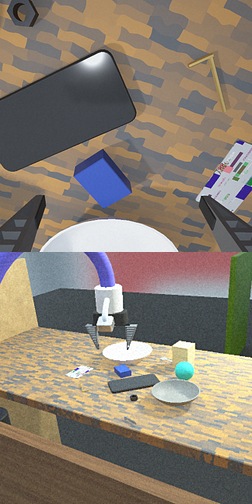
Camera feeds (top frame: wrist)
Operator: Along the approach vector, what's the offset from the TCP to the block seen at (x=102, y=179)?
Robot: Along where the gripper points, the separation between its tips and the block seen at (x=102, y=179) is 8.6 cm.
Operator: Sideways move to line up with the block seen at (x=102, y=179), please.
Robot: The TCP must translate sideways to align with the block seen at (x=102, y=179), by 1.2 cm to the left.
